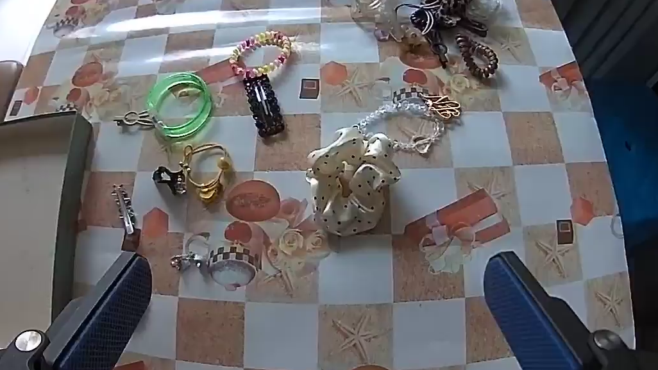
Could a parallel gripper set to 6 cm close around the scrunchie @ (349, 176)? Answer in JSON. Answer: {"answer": false}
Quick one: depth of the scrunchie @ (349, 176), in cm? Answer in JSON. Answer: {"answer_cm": 34.7}
